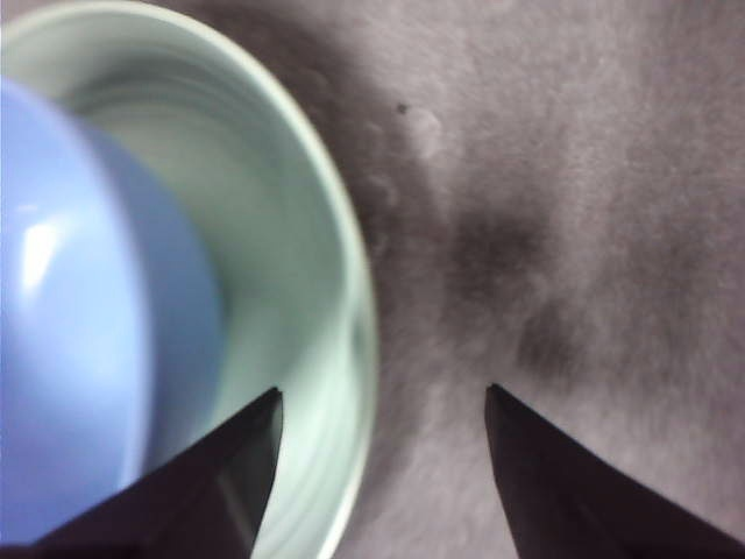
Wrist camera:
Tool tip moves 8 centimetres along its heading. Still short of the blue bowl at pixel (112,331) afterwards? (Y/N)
N.

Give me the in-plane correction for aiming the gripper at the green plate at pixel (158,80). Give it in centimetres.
7.5 centimetres left; 7.0 centimetres up.

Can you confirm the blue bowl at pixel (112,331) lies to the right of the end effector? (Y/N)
N.

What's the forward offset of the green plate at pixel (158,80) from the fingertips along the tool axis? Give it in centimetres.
8.5 centimetres.

